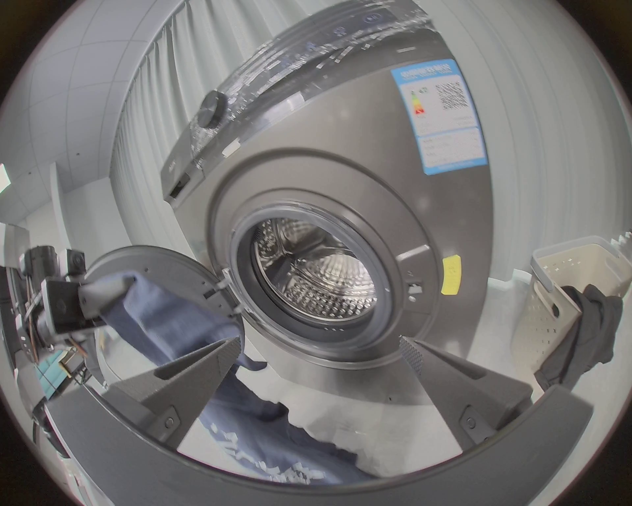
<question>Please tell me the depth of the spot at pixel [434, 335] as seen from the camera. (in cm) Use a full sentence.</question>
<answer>The camera is separated from the spot at pixel [434, 335] by 21.8 cm.</answer>
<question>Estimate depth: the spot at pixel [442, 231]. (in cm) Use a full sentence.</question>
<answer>The spot at pixel [442, 231] is at a depth of 15.8 cm.</answer>
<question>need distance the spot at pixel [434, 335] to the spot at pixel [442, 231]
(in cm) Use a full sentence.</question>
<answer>distance from the spot at pixel [434, 335] to the spot at pixel [442, 231] is roughly 17.2 cm</answer>
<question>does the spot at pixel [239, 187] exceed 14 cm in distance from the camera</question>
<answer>Yes.</answer>
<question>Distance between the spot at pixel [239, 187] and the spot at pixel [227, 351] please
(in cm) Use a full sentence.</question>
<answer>The Euclidean distance from the spot at pixel [239, 187] to the spot at pixel [227, 351] measures 24.0 cm.</answer>
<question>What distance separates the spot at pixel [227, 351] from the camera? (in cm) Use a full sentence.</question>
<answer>From the look of it, the spot at pixel [227, 351] is 8.3 cm from the camera.</answer>
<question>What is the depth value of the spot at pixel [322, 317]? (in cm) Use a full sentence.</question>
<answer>Seen from the camera, the spot at pixel [322, 317] lies at a depth of 43.1 cm.</answer>
